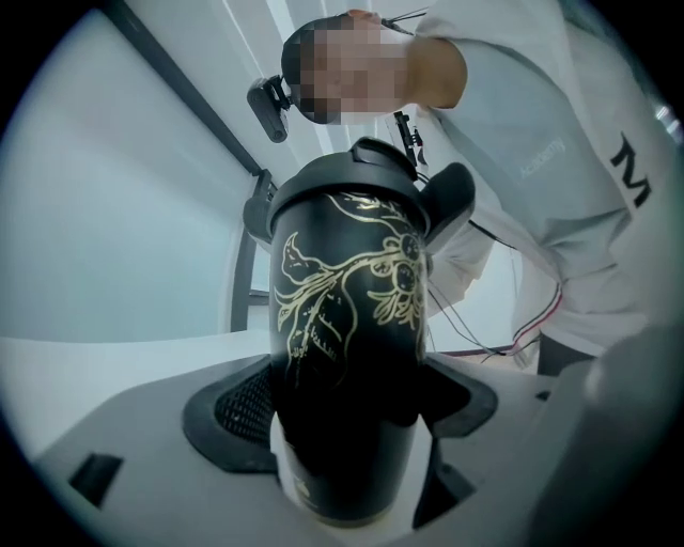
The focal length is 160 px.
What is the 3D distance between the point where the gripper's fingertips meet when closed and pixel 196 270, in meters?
0.928

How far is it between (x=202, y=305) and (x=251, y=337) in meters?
0.474

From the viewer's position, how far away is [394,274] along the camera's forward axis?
0.292ft

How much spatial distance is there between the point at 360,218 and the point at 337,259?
0.084ft

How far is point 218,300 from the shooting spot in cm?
77.4

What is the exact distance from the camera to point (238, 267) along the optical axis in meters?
0.862

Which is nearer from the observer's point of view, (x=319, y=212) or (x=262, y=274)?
(x=319, y=212)

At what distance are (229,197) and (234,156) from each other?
0.291m

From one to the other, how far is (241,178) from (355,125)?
86.0 cm

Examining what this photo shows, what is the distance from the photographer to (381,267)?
88 millimetres

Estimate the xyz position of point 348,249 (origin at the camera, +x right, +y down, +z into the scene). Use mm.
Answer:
(2, -14, 87)

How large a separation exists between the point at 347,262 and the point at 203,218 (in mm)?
989

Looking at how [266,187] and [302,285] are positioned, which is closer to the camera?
[302,285]

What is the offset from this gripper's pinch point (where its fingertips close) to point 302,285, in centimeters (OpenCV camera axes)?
(-3.1, -4.7, -2.1)

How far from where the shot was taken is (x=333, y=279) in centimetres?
8.6

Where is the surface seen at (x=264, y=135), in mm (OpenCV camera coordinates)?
(-476, -828, 722)

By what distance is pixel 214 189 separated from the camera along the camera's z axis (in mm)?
708

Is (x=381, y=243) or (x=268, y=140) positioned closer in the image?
(x=381, y=243)

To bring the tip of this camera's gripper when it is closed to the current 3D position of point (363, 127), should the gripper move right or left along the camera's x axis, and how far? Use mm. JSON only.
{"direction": "right", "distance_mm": 121}

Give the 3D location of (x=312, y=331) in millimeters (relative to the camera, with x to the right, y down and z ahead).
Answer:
(-18, 32, 85)

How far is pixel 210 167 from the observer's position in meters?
0.644

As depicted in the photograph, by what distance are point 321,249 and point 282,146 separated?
114.7cm

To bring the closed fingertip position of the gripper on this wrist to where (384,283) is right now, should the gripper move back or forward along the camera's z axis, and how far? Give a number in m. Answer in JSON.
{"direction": "back", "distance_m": 0.023}

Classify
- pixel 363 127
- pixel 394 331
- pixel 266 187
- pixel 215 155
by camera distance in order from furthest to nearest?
pixel 266 187 > pixel 363 127 > pixel 215 155 > pixel 394 331

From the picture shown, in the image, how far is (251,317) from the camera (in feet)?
3.406

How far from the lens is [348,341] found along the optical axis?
0.270 feet

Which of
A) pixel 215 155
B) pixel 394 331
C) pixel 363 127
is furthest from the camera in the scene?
pixel 363 127
